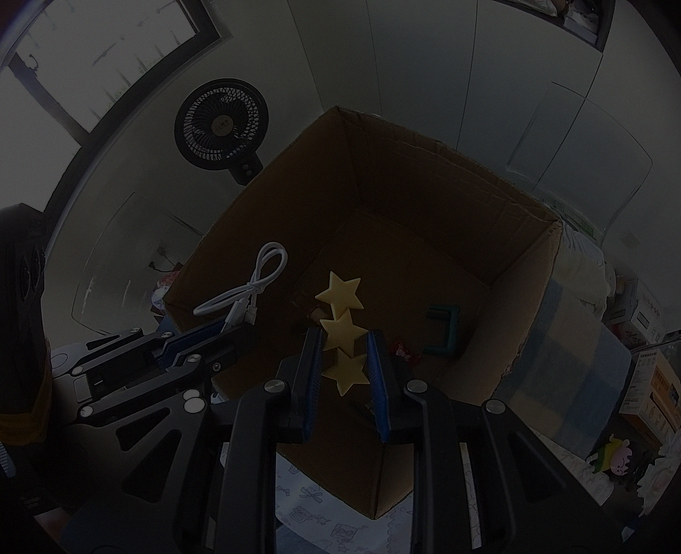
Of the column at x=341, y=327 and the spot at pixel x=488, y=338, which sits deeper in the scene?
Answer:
I think the spot at pixel x=488, y=338.
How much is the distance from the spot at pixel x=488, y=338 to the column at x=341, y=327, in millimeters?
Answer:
That's roughly 188 mm.
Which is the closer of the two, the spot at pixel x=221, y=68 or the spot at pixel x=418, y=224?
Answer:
I'd say the spot at pixel x=418, y=224.
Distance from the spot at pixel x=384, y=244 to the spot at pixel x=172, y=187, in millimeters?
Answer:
About 1026 mm, straight-line.
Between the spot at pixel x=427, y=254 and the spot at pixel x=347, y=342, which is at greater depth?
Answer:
The spot at pixel x=427, y=254 is the more distant one.
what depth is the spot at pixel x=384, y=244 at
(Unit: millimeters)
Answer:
I'd say 417 mm.
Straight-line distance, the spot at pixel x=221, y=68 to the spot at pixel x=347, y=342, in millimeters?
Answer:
Roughly 1207 mm.
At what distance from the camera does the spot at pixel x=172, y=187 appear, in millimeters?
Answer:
It's about 951 mm away.
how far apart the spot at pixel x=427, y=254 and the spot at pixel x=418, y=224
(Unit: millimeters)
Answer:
Close to 50 mm.
